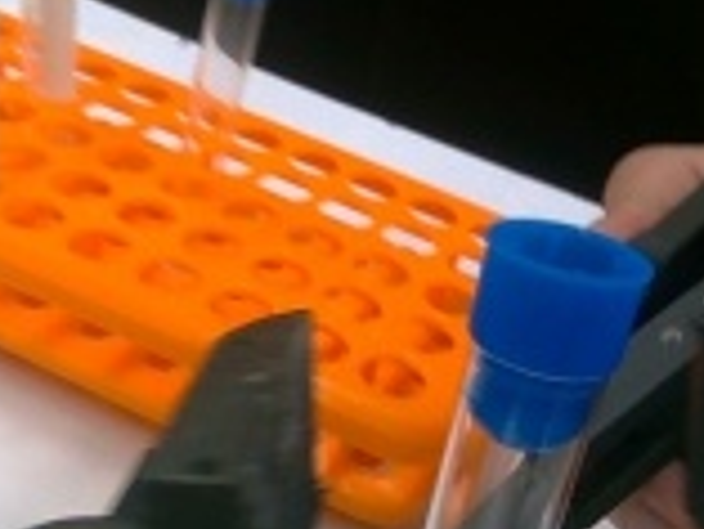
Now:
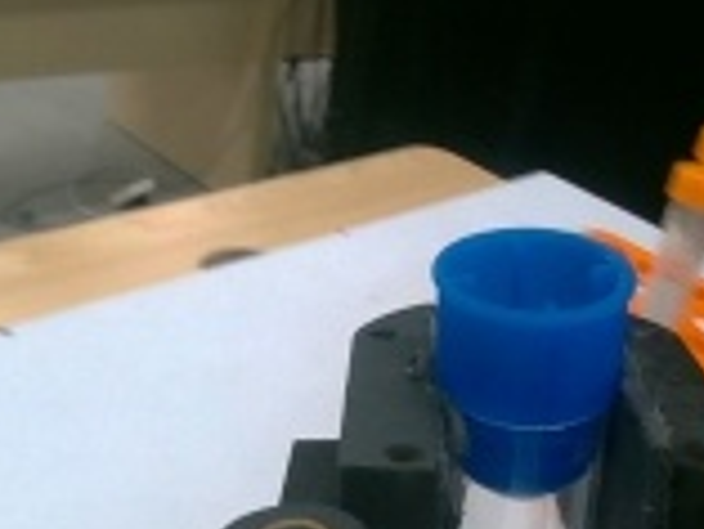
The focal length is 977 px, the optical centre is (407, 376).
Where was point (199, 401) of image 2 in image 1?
out of view
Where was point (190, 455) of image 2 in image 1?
out of view
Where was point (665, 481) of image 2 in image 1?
on the gripper
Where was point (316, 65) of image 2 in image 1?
out of view
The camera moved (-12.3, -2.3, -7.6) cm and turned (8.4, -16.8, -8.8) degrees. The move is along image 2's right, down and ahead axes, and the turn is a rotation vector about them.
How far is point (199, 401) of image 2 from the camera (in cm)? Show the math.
In image 1: out of view, so can't triangulate
Depth by eye ≈ 39.5 cm
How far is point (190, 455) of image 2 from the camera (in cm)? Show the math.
In image 1: out of view, so can't triangulate
Depth by eye ≈ 36.7 cm
